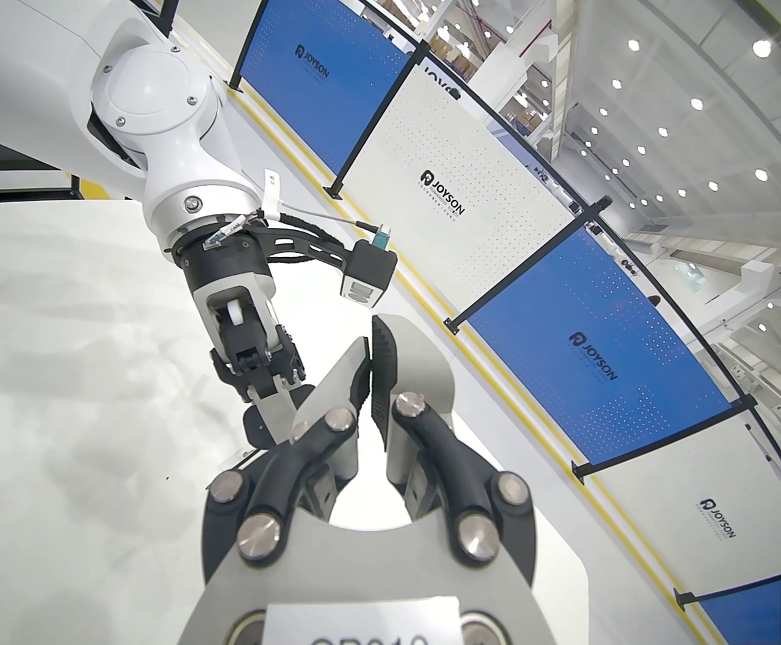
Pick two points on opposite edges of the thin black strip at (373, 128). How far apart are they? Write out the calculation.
Actual span ~ 102.8 cm
Edge pixels: (330, 196), (428, 44)
Span in the image = sqrt((428 - 330)**2 + (196 - 44)**2) = 181 px
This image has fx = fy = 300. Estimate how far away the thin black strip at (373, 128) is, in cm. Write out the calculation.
Distance from the camera = focal length * actual span / span in the image = 300 * 102.8 / 181 = 170.4 cm
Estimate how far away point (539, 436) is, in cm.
202.9
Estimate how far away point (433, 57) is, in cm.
156.6
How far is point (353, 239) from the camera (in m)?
1.883
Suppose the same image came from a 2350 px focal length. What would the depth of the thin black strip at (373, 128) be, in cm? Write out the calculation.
Distance from the camera = focal length * actual span / span in the image = 2350 * 102.8 / 181 = 1334.7 cm
